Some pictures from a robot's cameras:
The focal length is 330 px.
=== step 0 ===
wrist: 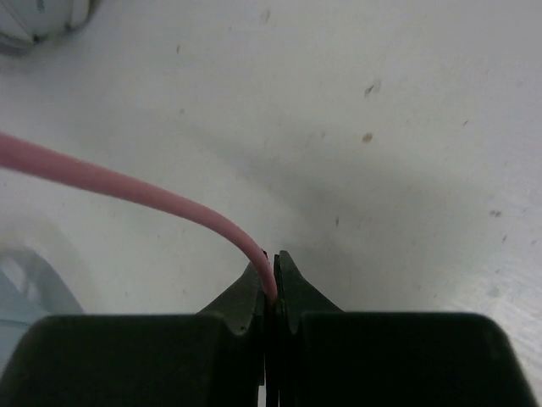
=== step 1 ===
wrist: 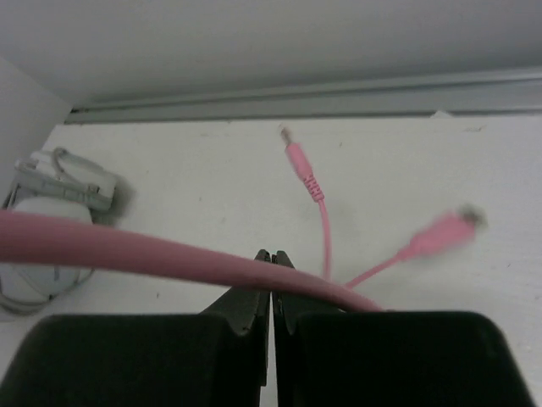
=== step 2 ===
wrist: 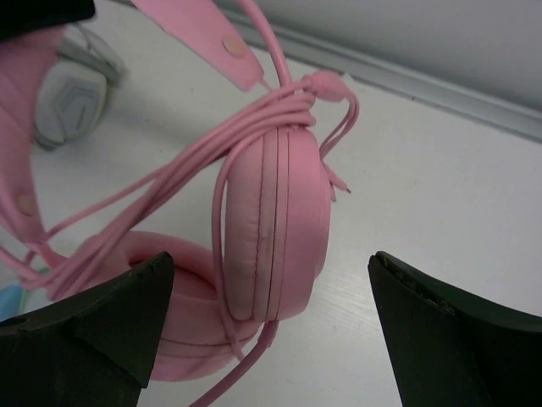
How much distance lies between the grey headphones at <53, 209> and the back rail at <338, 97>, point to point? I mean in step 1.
They're about 0.307 metres apart.

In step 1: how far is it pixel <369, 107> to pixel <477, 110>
0.091 metres

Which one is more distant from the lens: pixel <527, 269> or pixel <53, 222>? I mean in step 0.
That would be pixel <53, 222>.

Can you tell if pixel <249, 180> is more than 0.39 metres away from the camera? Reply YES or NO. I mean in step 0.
NO

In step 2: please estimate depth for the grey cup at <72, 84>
That's 0.418 metres.

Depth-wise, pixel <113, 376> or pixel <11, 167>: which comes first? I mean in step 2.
Going with pixel <113, 376>.

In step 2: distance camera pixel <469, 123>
About 0.476 metres from the camera.

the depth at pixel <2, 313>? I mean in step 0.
That's 0.200 metres.

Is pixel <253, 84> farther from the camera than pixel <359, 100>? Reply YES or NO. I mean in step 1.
YES

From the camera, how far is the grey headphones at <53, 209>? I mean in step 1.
0.322 metres from the camera.

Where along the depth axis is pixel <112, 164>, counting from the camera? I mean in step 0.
0.251 metres, roughly.

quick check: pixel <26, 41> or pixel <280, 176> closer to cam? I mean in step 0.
Going with pixel <280, 176>.

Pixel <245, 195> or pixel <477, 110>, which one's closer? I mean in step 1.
Should be pixel <477, 110>.

